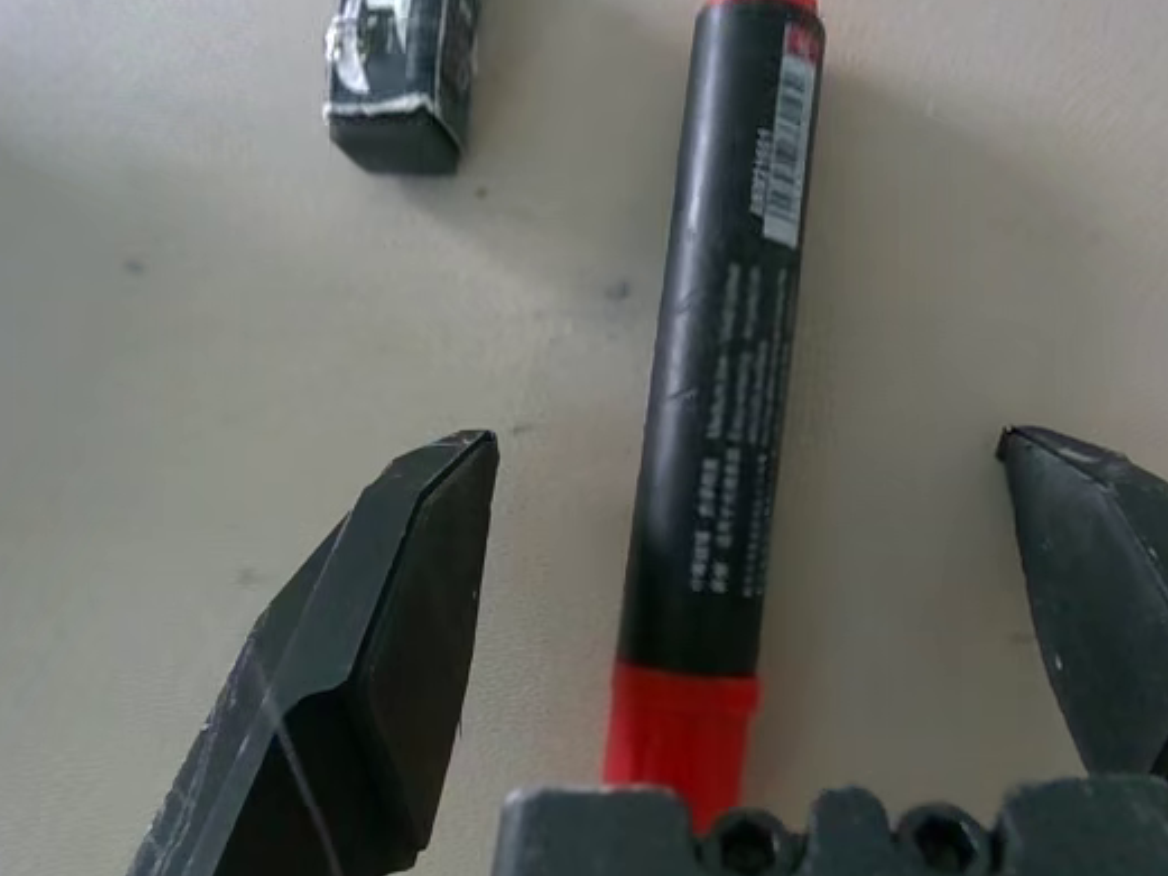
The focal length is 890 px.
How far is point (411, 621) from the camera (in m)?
0.085
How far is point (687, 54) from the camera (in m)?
0.123
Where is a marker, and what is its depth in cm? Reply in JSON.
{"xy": [729, 325], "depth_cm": 10.5}
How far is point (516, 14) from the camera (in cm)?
12.6
